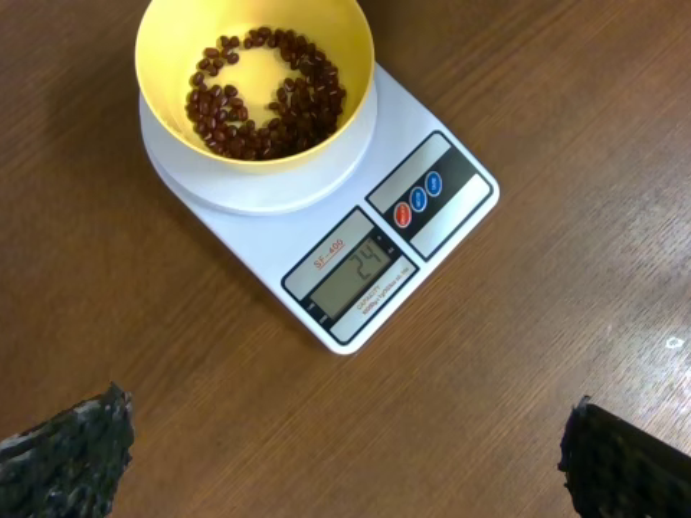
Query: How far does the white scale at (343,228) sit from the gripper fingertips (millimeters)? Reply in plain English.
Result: From the end effector fingertips to the white scale at (343,228) it is 199 mm.
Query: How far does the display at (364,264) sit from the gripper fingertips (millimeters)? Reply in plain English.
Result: From the end effector fingertips to the display at (364,264) it is 196 mm.
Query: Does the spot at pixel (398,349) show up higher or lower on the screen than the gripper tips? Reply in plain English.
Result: In the photo, the spot at pixel (398,349) appears higher than the gripper tips.
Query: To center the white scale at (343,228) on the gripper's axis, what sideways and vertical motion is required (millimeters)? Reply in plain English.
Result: The sideways and vertical offset from the gripper's axis to the white scale at (343,228) is 7 mm to the left and 37 mm down.
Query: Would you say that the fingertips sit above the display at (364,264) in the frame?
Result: No.
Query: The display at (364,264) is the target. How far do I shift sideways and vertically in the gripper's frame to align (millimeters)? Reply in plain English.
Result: Aligning the claw with the display at (364,264) in the gripper's own frame takes 6 mm to the right and 57 mm down.
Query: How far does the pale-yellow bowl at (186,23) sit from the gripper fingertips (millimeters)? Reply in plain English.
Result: From the end effector fingertips to the pale-yellow bowl at (186,23) it is 245 mm.
